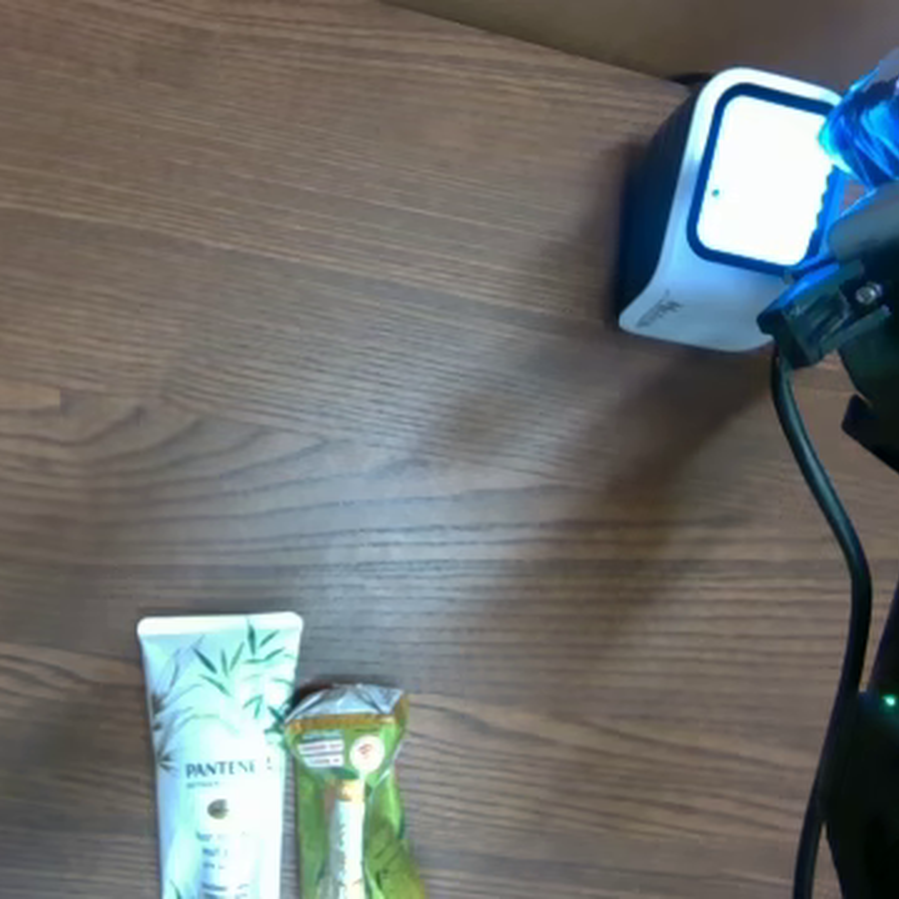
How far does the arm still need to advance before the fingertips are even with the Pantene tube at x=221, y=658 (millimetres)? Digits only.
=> 227
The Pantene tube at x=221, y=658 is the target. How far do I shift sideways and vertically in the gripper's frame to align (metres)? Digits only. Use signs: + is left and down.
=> (0.076, 0.180)
